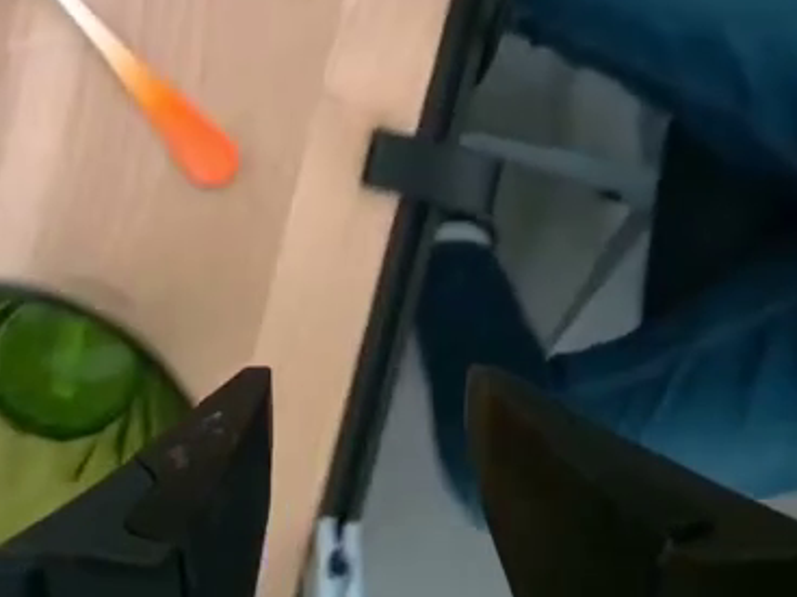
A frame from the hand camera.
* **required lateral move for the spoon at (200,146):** Left
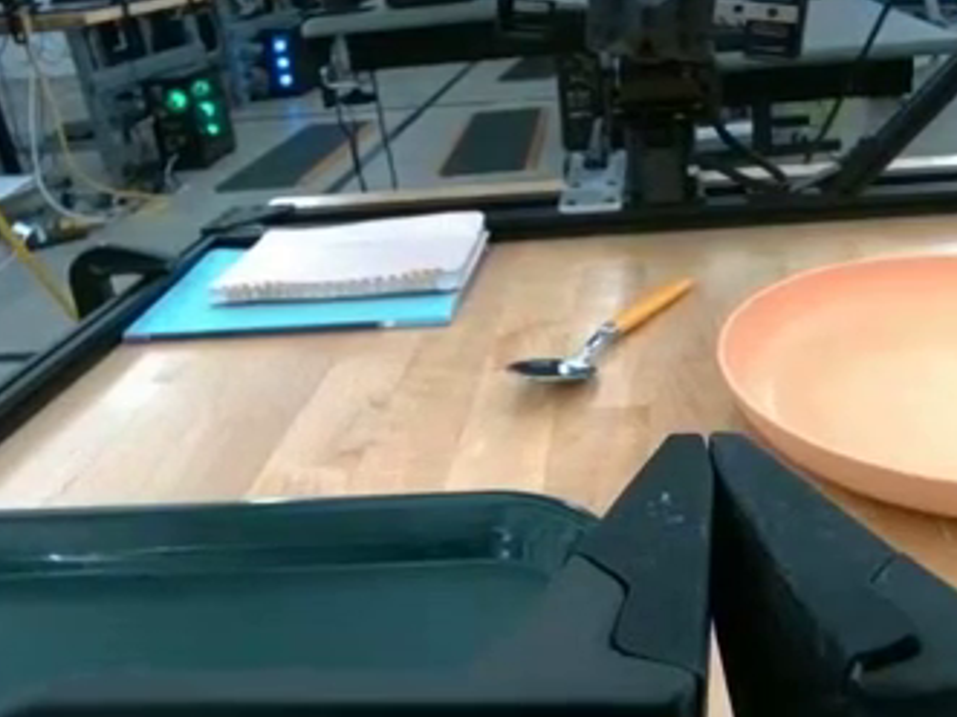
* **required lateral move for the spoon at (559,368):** Left
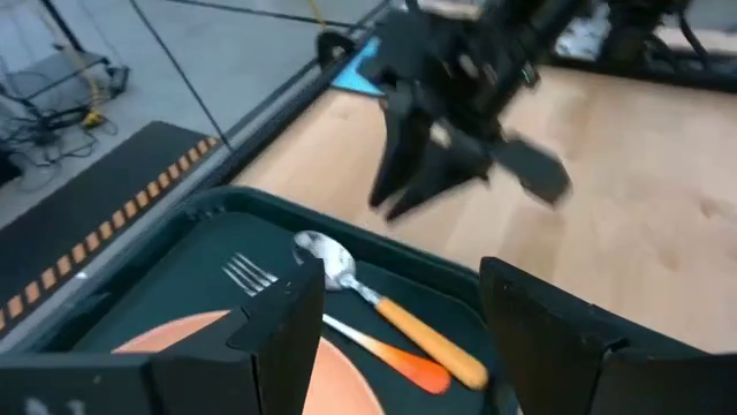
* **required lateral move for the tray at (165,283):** Left
